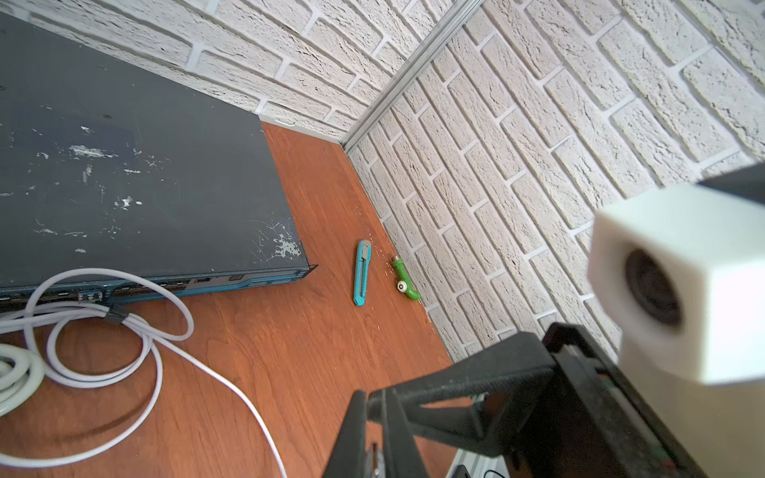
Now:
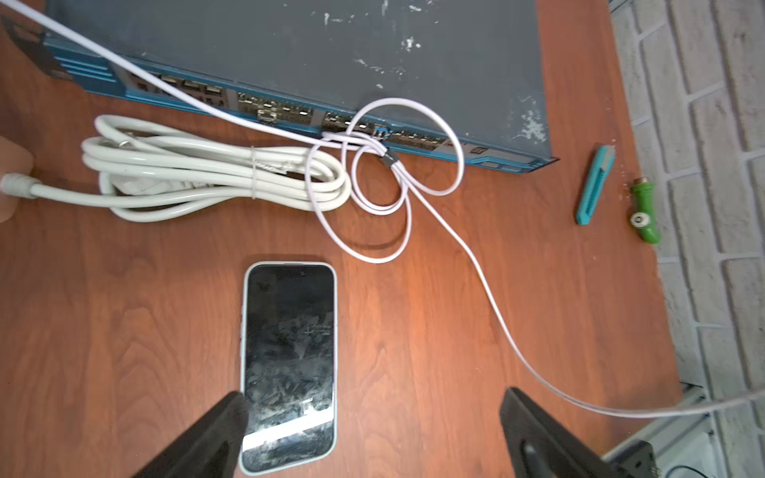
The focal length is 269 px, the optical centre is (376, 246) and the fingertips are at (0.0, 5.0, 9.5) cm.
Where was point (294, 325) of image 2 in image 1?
out of view
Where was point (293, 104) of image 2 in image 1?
out of view
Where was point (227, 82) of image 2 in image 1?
out of view
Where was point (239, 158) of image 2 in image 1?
out of view
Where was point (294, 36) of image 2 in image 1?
out of view
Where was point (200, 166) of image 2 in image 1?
out of view
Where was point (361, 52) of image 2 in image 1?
[47, 221]
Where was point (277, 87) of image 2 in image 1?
out of view
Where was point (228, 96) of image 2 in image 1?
out of view
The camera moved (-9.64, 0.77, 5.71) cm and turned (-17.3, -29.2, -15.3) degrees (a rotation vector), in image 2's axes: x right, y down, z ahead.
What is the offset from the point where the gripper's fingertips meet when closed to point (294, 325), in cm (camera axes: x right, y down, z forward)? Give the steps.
Match in image 1: out of view, so can't triangulate
Estimated depth: about 22.0 cm
Right of the camera: about -6.7 cm
Down from the camera: about 6.0 cm
From the fingertips = (right, down, depth) - fingertips = (-6.7, 6.0, 22.0) - (0.0, 5.0, 9.5) = (-6.7, 1.0, 12.5) cm
Would closing now pinch that exact spot? no
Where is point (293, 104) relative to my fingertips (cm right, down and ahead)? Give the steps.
Match in image 1: out of view, so can't triangulate
Estimated depth: about 21.3 cm
Right of the camera: about -6.6 cm
Down from the camera: about -10.6 cm
From the fingertips = (right, down, depth) - fingertips = (-6.6, -10.6, 21.3) - (0.0, 5.0, 9.5) = (-6.6, -15.6, 11.8) cm
Would closing now pinch that exact spot? no
